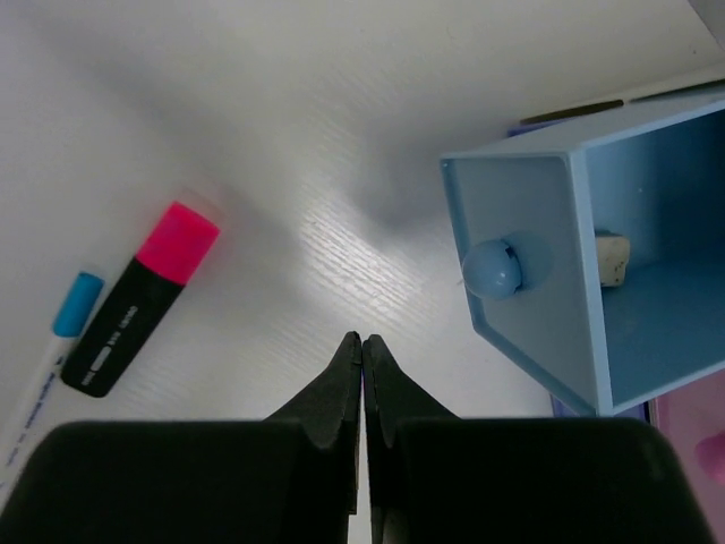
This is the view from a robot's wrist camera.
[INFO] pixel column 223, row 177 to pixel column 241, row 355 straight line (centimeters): 10
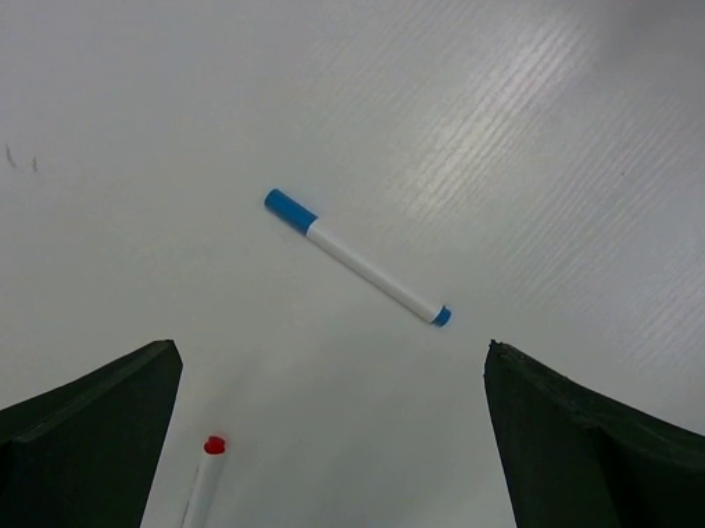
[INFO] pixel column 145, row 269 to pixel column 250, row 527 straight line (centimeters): 17
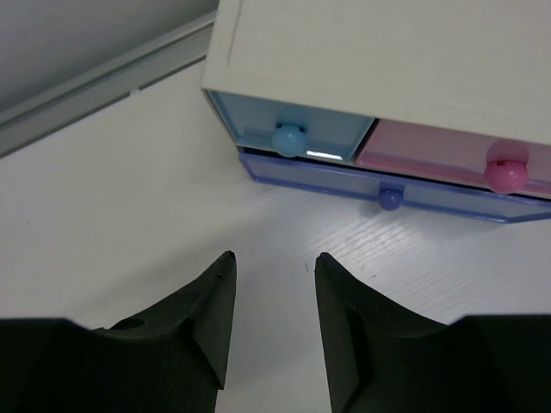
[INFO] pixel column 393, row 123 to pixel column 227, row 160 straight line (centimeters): 19
